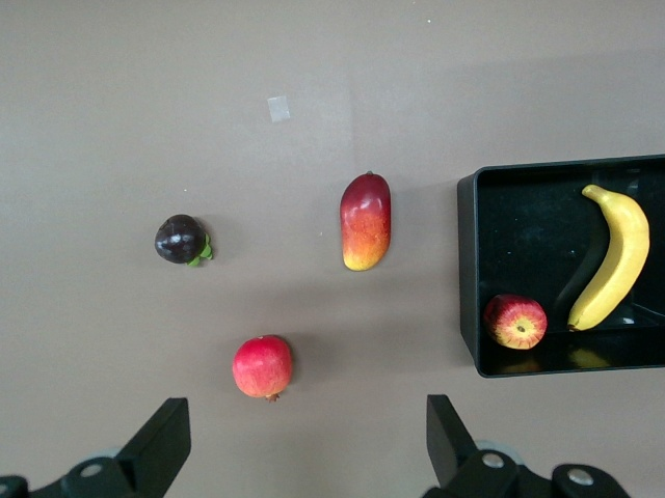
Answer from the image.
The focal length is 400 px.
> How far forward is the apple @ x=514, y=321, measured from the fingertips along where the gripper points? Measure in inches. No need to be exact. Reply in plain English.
The gripper's remaining advance to be level with the apple @ x=514, y=321 is 13 in.
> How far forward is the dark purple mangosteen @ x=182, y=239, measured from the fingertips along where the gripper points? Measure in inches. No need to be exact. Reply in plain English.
The gripper's remaining advance to be level with the dark purple mangosteen @ x=182, y=239 is 13 in.
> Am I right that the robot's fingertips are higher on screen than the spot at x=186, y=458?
Yes.
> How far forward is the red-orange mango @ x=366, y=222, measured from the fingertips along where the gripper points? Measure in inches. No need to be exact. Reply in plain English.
The gripper's remaining advance to be level with the red-orange mango @ x=366, y=222 is 13 in.
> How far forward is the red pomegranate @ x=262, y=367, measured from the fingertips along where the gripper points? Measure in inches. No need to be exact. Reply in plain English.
The gripper's remaining advance to be level with the red pomegranate @ x=262, y=367 is 13 in.
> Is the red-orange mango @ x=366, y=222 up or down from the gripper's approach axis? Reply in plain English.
For pointing at the red-orange mango @ x=366, y=222, the required vertical shift in the end effector's frame is up.
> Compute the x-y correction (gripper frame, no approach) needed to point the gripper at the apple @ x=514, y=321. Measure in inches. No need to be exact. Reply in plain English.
The sideways and vertical offset from the gripper's axis to the apple @ x=514, y=321 is 9 in to the right and 2 in down.
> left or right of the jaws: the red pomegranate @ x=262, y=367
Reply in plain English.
With respect to the fingers, the red pomegranate @ x=262, y=367 is located on the left.
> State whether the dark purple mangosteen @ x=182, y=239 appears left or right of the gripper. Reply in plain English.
To bring the tool in line with the dark purple mangosteen @ x=182, y=239, nudge it left.
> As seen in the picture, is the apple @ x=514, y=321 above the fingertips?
Yes.
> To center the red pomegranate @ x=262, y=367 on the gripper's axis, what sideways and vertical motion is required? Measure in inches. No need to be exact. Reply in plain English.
The sideways and vertical offset from the gripper's axis to the red pomegranate @ x=262, y=367 is 3 in to the left and 4 in down.
